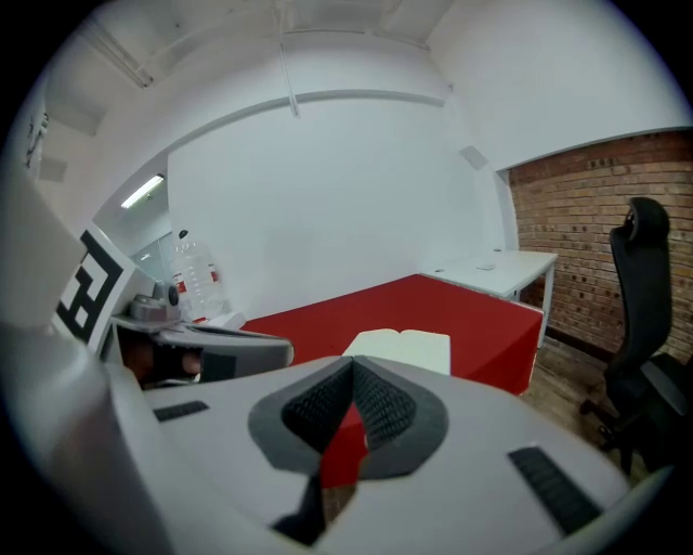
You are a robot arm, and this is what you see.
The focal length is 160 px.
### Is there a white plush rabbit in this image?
Nope.

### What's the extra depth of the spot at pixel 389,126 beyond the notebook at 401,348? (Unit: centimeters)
49.4

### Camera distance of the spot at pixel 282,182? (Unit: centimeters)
86.4

